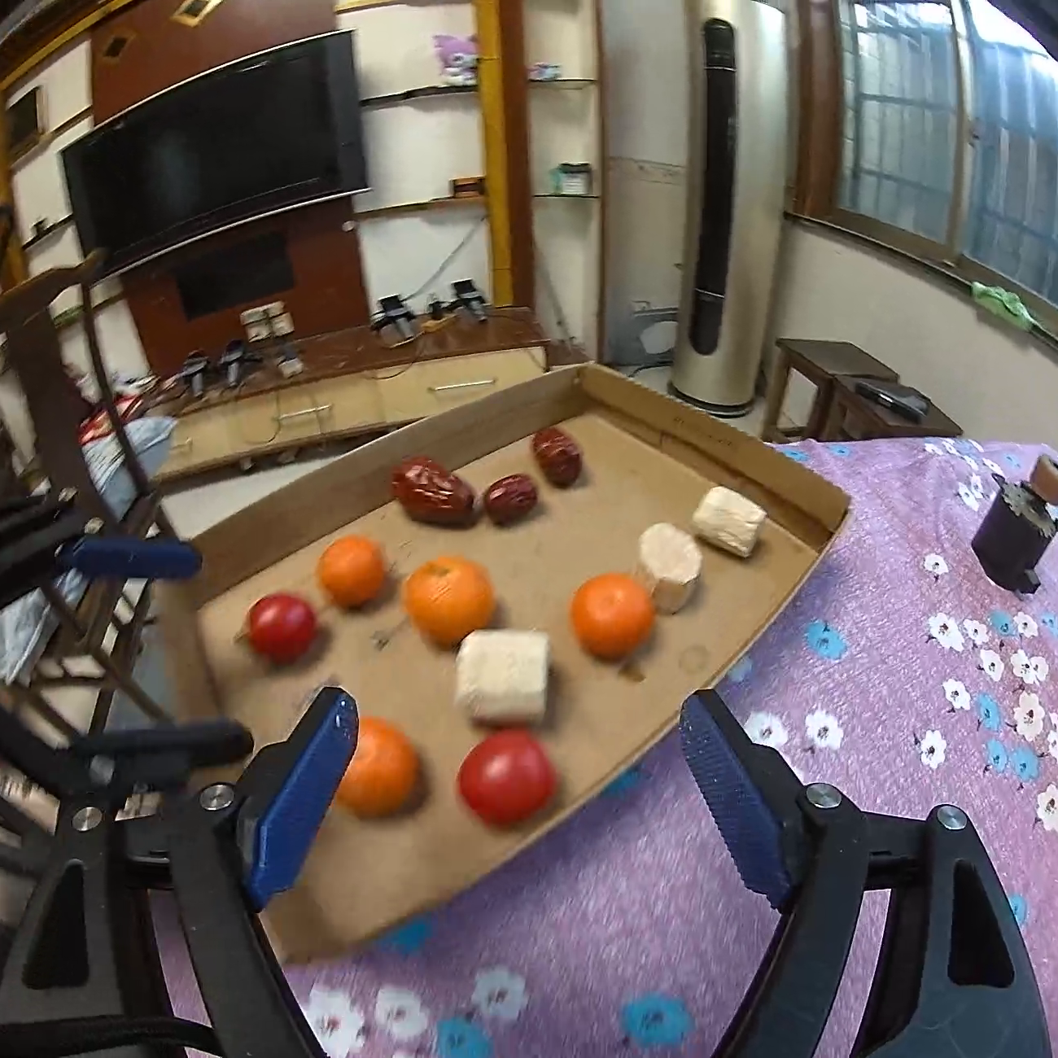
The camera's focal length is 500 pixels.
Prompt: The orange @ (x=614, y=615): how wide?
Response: approx. 33 millimeters

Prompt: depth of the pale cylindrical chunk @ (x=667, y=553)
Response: approx. 212 millimeters

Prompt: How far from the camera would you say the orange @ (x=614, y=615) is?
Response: approx. 189 millimeters

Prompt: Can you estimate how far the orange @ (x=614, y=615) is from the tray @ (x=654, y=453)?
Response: approx. 157 millimeters

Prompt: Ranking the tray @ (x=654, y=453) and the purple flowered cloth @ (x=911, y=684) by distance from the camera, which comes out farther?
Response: the tray

